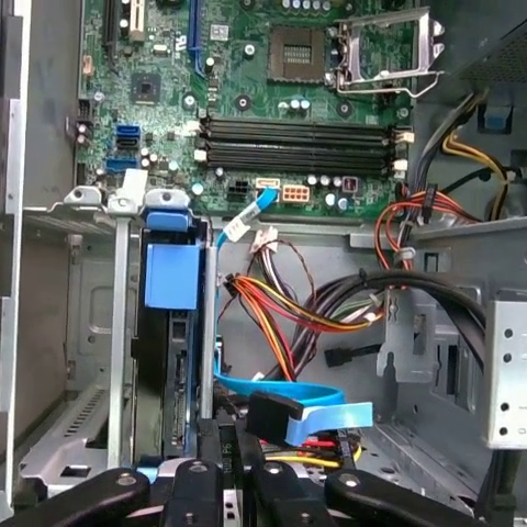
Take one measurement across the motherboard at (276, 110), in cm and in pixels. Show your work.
True size ~ 24.6 cm
Endpoints: (79, 110), (410, 110)
Size in pixels = 410 - 79 = 331 px
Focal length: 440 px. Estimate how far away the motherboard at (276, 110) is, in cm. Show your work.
Depth = focal length * true size / size in pixels = 440 * 24.6 / 331 = 32.7 cm
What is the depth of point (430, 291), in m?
0.255
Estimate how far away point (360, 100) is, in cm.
32.5
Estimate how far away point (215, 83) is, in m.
0.320
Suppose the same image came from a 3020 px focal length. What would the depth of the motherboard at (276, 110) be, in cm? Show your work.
Depth = focal length * true size / size in pixels = 3020 * 24.6 / 331 = 224.4 cm
